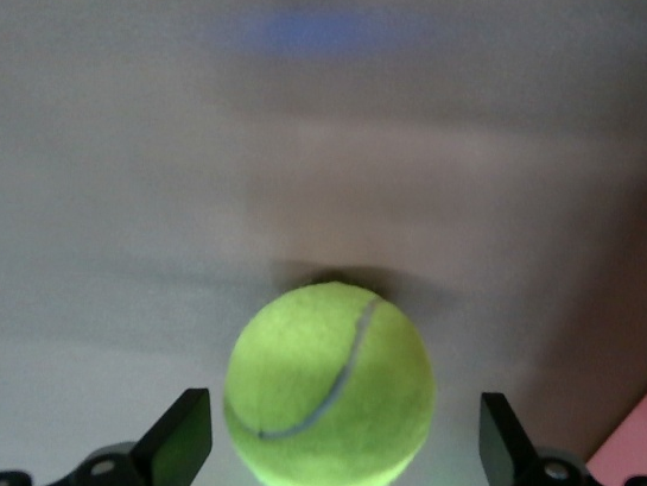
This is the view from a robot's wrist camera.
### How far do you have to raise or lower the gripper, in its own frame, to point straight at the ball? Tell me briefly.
A correction of 2.4 centimetres up.

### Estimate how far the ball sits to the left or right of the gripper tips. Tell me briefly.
Around 0.2 centimetres left.

